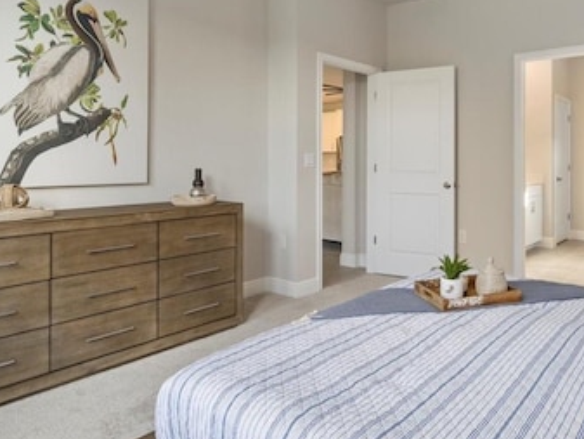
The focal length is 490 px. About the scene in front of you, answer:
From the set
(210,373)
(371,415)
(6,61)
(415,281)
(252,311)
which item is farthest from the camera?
(252,311)

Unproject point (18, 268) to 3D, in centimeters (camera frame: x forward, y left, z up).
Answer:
(254, 127, -21)

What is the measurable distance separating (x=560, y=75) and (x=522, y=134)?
3.01m

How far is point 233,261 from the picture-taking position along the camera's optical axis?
348 cm

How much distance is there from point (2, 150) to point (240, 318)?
176 centimetres

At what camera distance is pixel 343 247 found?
5.54 m

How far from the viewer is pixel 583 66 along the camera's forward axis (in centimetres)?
636

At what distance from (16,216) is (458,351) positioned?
2.22 metres

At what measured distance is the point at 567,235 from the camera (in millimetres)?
6575

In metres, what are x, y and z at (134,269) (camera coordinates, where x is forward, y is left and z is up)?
(2.97, 0.88, -0.27)

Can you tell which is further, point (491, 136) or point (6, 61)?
point (491, 136)

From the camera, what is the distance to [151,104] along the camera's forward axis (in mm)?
3516

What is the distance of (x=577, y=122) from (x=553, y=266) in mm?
2763

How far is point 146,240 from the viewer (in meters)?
3.00

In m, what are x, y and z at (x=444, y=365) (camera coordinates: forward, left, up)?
(1.37, -0.43, -0.40)

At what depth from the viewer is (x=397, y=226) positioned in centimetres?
484

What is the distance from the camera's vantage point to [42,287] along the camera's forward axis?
8.62ft

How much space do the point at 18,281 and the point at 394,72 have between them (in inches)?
145

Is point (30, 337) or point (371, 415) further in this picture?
point (30, 337)

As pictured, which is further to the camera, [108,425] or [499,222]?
[499,222]

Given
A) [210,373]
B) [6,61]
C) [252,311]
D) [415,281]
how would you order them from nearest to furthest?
[210,373], [415,281], [6,61], [252,311]

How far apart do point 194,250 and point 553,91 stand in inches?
200

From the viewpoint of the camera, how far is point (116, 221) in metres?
2.85
